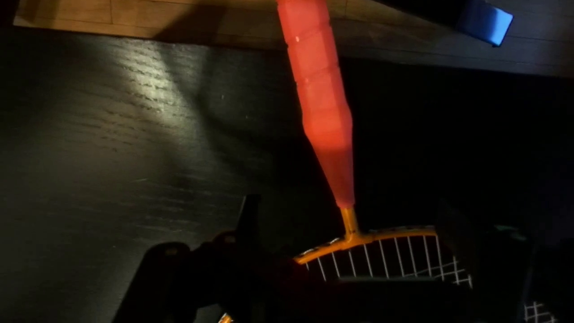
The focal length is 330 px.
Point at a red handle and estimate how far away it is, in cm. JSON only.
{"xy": [303, 14], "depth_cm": 16.0}
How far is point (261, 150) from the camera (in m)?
0.203
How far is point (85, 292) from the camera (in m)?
0.230
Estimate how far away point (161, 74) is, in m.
0.188
